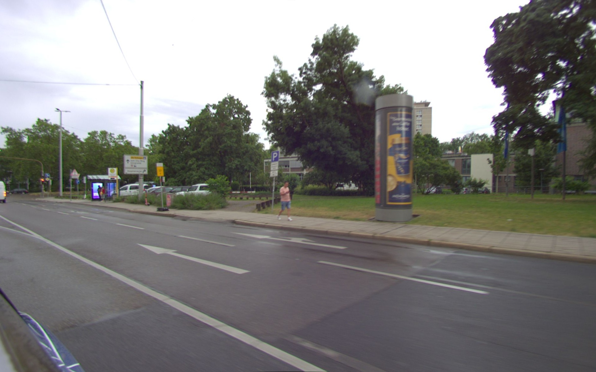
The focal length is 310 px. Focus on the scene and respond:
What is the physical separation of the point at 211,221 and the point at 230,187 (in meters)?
9.14

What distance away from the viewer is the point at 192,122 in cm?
6439

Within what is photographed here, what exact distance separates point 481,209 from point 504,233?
4424 millimetres

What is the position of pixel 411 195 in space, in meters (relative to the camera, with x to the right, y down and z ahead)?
(4.54, 0.41, 11.91)

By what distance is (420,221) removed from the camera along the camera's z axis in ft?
36.8

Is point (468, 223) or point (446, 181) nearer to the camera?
point (468, 223)

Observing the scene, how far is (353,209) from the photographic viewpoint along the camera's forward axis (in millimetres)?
15044

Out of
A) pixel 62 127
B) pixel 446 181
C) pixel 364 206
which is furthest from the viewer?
pixel 62 127

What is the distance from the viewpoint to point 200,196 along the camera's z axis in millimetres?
20962

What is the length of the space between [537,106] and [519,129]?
4.94 feet

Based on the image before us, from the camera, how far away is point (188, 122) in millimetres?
63961

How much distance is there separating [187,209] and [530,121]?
21926mm

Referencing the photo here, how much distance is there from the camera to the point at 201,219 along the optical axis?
50.3 ft

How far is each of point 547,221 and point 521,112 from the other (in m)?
11.9

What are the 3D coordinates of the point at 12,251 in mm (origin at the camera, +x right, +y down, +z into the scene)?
(-7006, 1614, 7728)

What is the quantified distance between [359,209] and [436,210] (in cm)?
351

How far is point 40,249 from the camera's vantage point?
8031mm

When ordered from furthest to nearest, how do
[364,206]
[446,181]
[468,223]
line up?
[446,181]
[364,206]
[468,223]

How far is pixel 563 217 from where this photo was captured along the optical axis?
9.90 meters

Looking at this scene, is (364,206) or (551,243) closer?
(551,243)

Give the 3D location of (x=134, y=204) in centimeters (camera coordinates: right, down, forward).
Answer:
(-1408, 168, 2750)

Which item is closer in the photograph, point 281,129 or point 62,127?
point 281,129

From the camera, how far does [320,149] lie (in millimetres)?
23607
